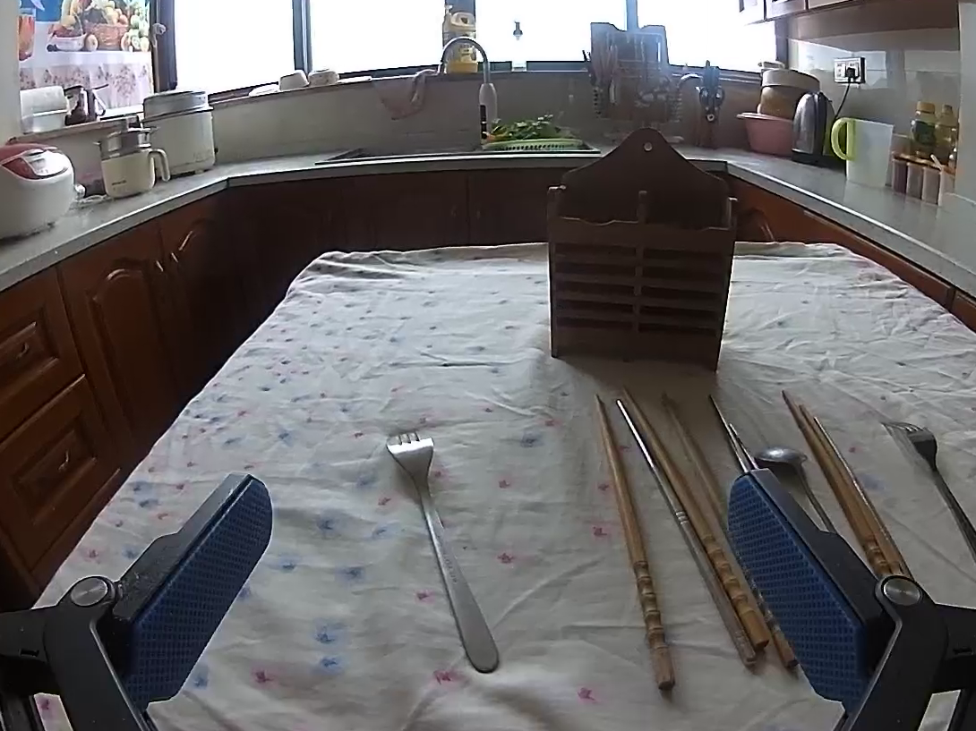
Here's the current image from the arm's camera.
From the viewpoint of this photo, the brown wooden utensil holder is 15.9 inches away.
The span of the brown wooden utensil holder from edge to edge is 5.6 inches.
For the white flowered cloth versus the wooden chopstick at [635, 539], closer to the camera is the white flowered cloth.
